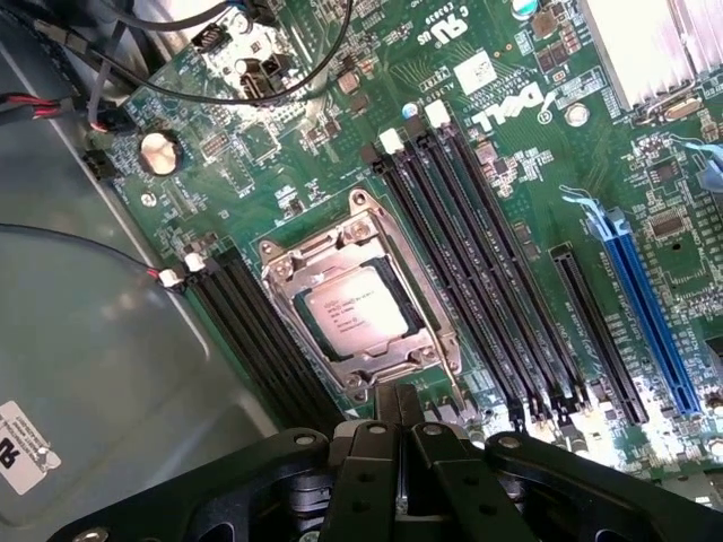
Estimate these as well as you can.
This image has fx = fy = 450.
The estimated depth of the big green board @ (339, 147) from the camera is 19.9cm.
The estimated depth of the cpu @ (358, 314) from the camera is 21.9cm.
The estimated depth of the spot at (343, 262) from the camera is 21.1cm.
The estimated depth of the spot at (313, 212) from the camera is 21.4cm.
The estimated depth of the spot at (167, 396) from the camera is 22.2cm.
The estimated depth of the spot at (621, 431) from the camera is 21.4cm.
